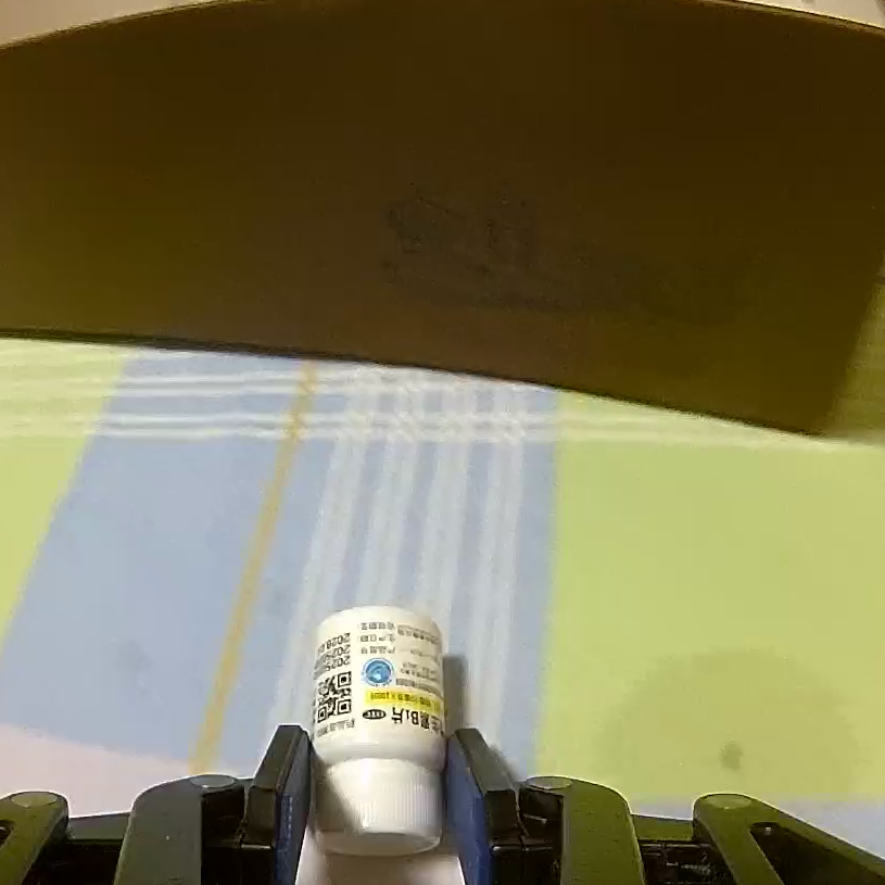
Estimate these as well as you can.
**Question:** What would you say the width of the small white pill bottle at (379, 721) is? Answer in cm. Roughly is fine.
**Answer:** 2

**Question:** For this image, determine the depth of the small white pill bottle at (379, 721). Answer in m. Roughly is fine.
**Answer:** 0.13

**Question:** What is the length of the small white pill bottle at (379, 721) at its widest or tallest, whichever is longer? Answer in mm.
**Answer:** 43

